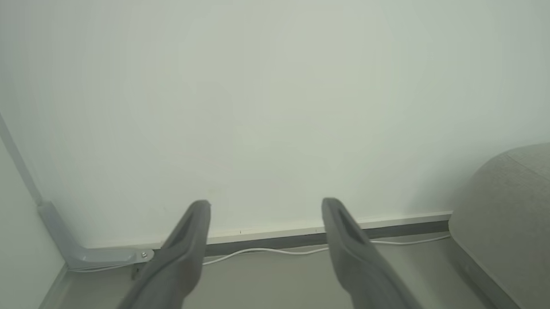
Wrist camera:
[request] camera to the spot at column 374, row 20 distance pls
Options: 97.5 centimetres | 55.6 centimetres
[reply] 55.6 centimetres
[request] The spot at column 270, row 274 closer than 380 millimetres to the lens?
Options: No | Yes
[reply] No
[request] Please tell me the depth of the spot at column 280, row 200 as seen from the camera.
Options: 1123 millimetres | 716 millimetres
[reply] 716 millimetres
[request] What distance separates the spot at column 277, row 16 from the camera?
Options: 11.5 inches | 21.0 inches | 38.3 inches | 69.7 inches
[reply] 21.0 inches
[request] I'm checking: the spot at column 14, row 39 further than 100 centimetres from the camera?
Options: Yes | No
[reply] No
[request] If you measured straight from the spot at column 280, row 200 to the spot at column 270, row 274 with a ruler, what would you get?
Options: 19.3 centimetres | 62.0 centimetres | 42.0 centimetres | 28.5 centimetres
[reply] 19.3 centimetres
